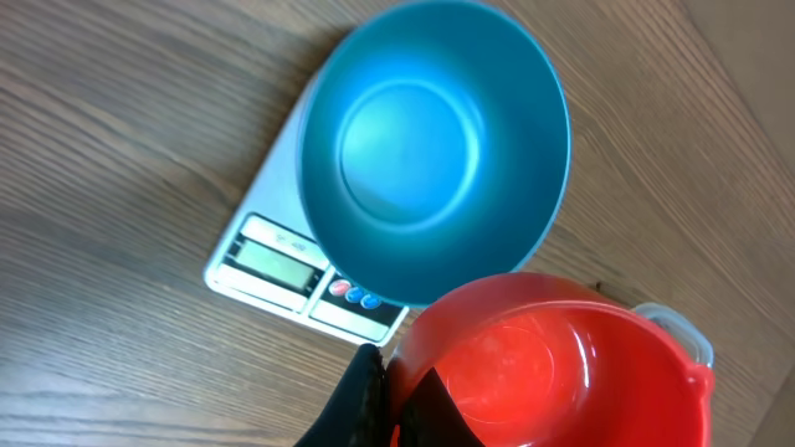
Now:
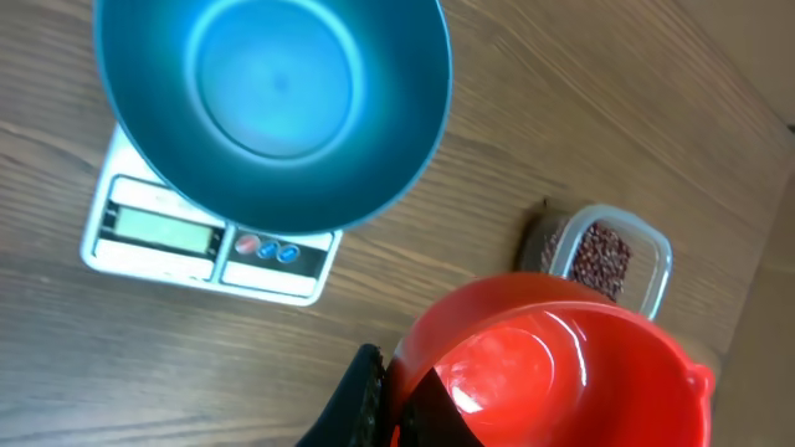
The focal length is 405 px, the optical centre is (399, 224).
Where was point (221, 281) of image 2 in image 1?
[310, 315]
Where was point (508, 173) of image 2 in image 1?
[571, 254]
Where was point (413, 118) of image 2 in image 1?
[517, 210]
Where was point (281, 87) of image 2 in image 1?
[404, 159]
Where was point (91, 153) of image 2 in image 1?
[229, 186]
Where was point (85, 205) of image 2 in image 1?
[215, 232]
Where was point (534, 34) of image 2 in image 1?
[621, 132]
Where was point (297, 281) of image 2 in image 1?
[372, 326]
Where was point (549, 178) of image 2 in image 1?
[607, 264]
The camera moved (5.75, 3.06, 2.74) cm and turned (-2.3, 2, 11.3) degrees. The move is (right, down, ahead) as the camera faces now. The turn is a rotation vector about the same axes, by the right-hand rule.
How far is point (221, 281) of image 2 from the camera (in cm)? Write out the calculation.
In image 1: (310, 315)
Lens distortion: small
Corrected for the turn = (310, 315) rotated by (2.3, -2, -11.3) degrees = (314, 316)
Parallax in x = 314 − 221 = 93 px
Pixels from centre = 314 − 399 = -85 px
Depth = (focal length × move right − pixels from centre × move ahead) ÷ parallax = (405 × 5.75 − (-85) × 2.74) ÷ 93 = (2328.75 − (-232.9)) ÷ 93 = 2561.65 ÷ 93 = 27.5 cm
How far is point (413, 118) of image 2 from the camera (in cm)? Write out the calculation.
In image 1: (517, 210)
Lens distortion: small
Corrected for the turn = (517, 210) rotated by (2.3, -2, -11.3) degrees = (496, 173)
Parallax in x = 496 − 413 = 83 px
Pixels from centre = 496 − 399 = 97 px
Depth = (focal length × move right − pixels from centre × move ahead) ÷ parallax = (405 × 5.75 − 97 × 2.74) ÷ 83 = (2328.75 − 265.78) ÷ 83 = 2062.97 ÷ 83 = 24.9 cm
